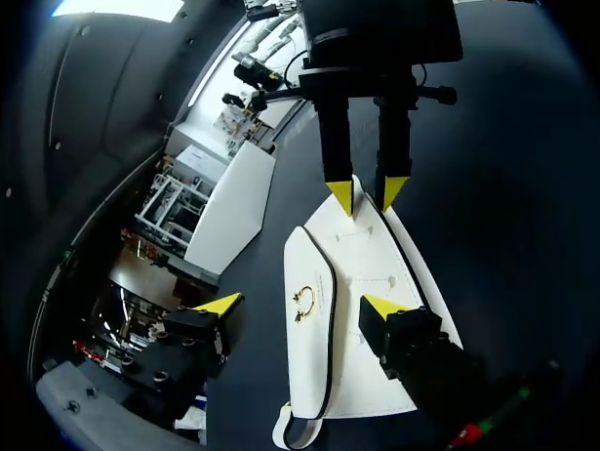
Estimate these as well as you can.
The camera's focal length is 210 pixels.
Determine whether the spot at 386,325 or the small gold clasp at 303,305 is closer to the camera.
The spot at 386,325
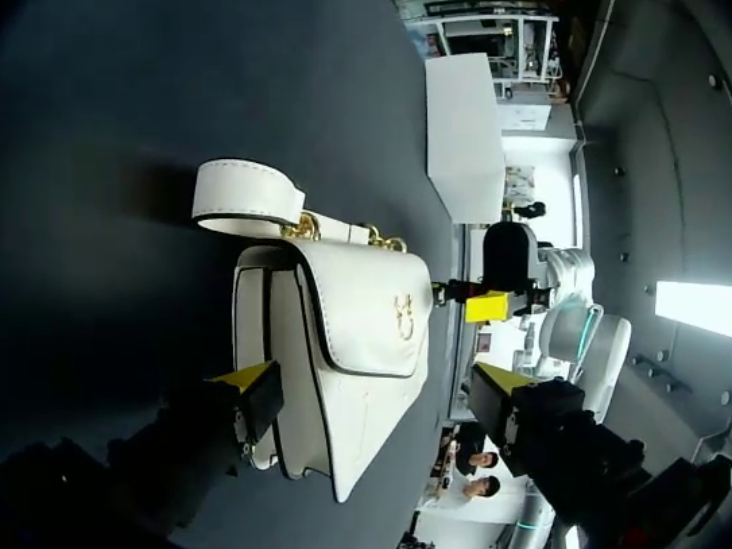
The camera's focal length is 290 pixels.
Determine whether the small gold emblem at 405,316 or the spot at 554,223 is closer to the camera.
The small gold emblem at 405,316
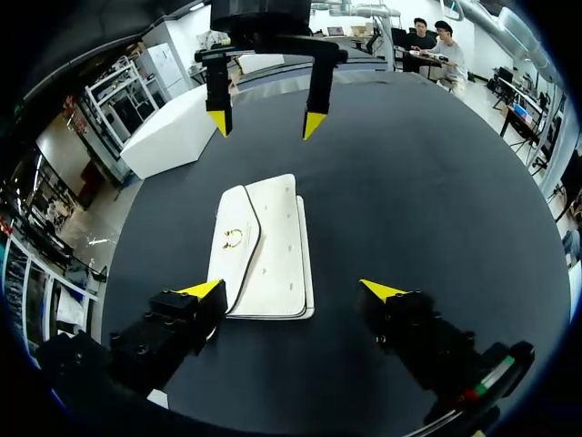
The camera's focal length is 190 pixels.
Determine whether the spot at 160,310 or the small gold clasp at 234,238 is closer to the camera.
The spot at 160,310
